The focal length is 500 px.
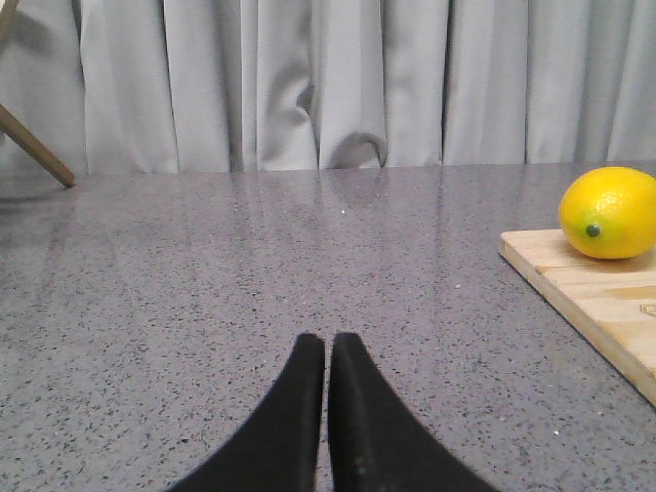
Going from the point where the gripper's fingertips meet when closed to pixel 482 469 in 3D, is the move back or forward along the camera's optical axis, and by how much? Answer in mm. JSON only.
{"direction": "forward", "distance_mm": 94}

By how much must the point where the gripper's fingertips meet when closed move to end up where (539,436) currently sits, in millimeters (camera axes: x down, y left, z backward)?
(61, -95, -111)

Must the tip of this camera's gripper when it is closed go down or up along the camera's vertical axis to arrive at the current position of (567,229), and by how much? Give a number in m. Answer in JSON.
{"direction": "up", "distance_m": 0.030}

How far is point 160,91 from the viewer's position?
69.8 centimetres

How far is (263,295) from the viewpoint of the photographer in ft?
1.20

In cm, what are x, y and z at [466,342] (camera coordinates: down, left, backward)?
(7.0, -8.2, -30.0)

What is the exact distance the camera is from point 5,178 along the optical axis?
72.2cm

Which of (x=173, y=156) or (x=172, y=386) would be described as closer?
(x=172, y=386)

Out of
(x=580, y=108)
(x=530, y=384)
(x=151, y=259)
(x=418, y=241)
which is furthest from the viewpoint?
(x=580, y=108)

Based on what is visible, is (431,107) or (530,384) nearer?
(530,384)

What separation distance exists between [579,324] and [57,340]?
31.5 centimetres

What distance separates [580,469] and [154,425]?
0.617 ft

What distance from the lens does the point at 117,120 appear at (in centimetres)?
70.0

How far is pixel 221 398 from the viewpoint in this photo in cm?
25.7

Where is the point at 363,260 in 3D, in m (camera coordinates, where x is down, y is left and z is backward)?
(0.030, -0.029, -0.421)

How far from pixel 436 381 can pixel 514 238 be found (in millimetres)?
182

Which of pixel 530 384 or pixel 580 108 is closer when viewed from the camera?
pixel 530 384

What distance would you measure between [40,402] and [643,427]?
0.29 metres

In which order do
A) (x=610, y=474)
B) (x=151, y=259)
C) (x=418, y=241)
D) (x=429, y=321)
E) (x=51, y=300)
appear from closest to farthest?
(x=610, y=474) < (x=429, y=321) < (x=51, y=300) < (x=151, y=259) < (x=418, y=241)

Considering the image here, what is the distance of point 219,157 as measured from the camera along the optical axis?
0.74 metres

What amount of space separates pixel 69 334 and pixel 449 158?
56.7 cm

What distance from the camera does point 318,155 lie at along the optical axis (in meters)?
0.74

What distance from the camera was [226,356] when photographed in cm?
29.2

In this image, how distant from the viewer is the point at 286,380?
90 millimetres

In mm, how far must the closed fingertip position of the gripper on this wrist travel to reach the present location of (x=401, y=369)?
171

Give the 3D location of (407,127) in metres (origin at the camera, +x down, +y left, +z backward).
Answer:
(-0.141, -0.114, -0.729)

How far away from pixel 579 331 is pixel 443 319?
79mm
